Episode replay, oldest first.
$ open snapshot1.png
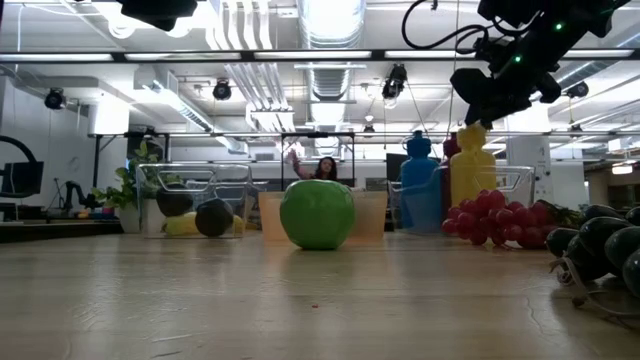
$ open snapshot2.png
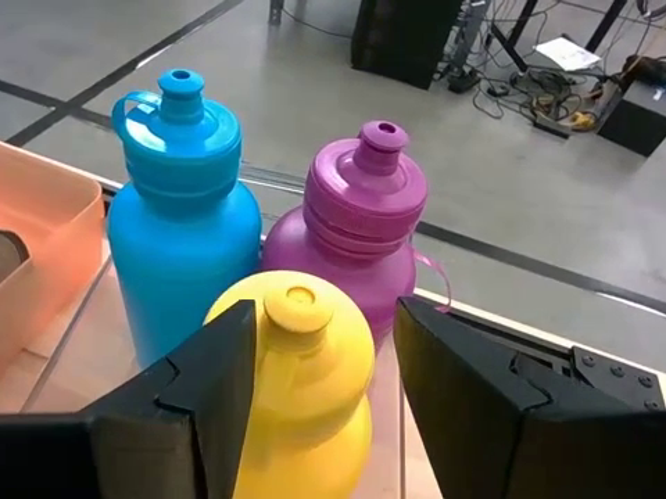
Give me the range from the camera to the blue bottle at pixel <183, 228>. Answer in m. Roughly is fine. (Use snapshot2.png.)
approx. 0.2 meters
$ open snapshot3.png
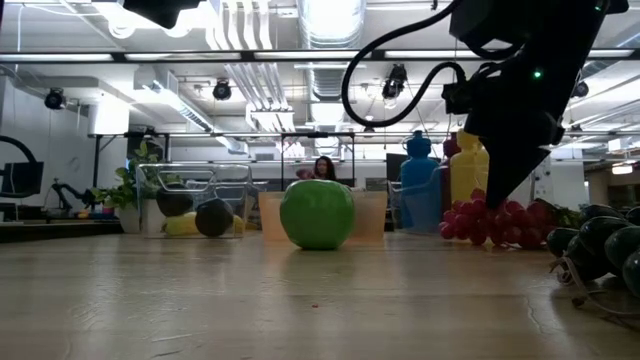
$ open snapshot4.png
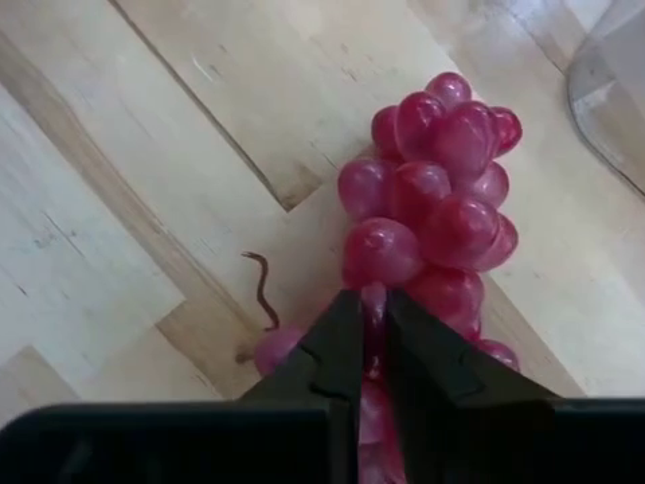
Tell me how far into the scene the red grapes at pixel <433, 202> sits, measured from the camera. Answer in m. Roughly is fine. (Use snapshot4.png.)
approx. 0.1 meters
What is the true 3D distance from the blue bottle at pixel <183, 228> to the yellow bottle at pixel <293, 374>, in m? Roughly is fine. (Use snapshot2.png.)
approx. 0.1 meters
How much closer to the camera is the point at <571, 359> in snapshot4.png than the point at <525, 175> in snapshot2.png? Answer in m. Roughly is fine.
1.9 meters
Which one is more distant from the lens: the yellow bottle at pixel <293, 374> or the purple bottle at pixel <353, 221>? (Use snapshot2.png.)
the purple bottle
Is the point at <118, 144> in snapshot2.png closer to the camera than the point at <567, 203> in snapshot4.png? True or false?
false
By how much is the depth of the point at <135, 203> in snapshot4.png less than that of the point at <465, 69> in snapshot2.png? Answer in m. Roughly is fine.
2.4 meters
